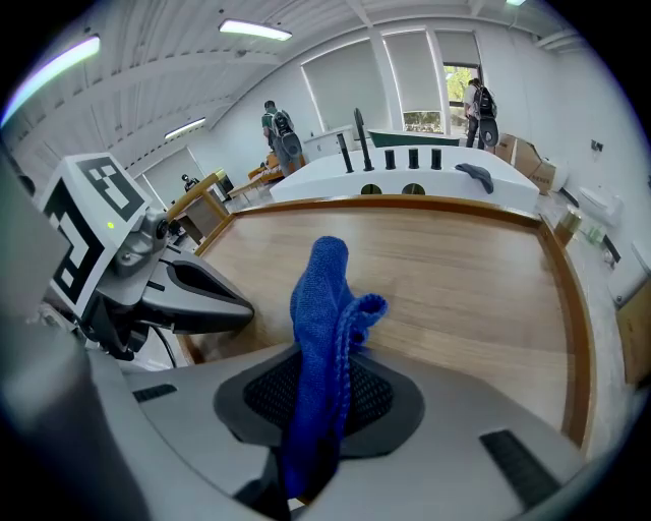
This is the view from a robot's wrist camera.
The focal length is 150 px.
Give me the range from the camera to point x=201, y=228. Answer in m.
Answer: 1.55
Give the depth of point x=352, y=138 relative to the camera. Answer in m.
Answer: 2.61
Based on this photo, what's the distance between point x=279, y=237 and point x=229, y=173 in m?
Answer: 6.27
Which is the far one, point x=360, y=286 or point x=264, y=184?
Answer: point x=264, y=184
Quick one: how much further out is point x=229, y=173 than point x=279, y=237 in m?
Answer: 4.23
